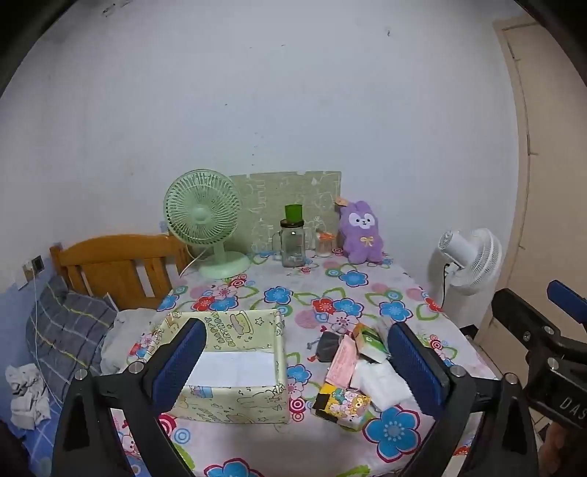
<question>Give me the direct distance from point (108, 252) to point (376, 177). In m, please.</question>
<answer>1.137 m</answer>
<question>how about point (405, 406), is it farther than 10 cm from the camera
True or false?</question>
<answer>True</answer>
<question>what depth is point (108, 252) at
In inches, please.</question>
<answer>28.8 in</answer>
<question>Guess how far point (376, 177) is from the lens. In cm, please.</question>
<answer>74.6 cm</answer>
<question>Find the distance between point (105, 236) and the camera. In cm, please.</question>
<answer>71.7 cm</answer>
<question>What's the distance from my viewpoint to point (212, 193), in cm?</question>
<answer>52.2 cm</answer>
